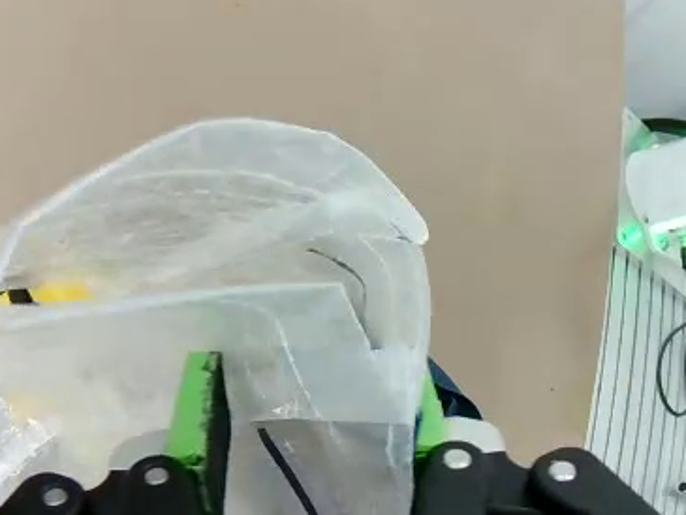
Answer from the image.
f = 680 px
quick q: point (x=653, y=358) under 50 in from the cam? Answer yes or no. Yes
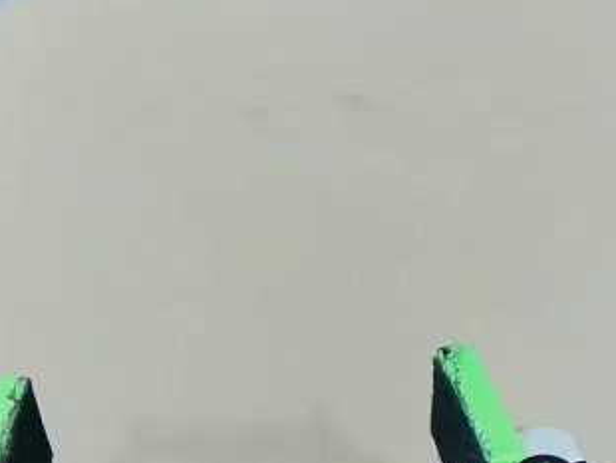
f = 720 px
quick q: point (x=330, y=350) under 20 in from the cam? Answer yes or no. Yes
